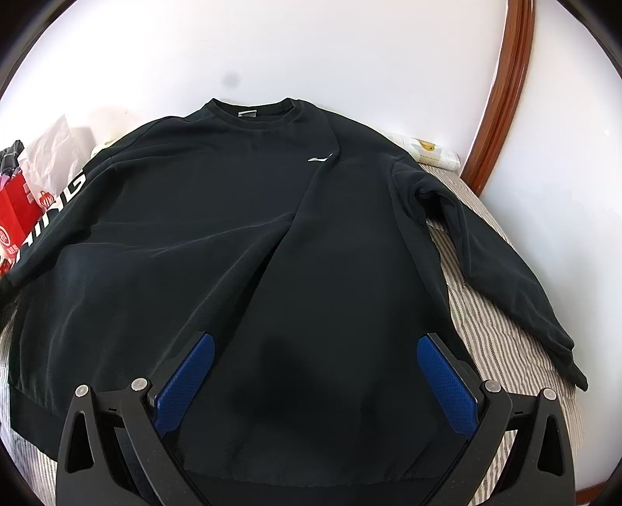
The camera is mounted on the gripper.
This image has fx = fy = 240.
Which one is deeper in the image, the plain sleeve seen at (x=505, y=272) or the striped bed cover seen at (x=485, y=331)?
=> the plain sleeve
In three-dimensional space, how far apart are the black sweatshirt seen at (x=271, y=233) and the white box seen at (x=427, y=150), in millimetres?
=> 418 millimetres
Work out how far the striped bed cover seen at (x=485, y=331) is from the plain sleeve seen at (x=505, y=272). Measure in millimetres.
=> 95 millimetres
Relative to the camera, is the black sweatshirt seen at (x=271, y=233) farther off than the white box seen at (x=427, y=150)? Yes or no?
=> no
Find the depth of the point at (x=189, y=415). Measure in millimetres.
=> 109 millimetres
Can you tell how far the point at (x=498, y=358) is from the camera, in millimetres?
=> 168 millimetres
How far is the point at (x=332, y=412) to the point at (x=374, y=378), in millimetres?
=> 36 millimetres
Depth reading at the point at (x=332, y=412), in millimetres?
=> 124 millimetres
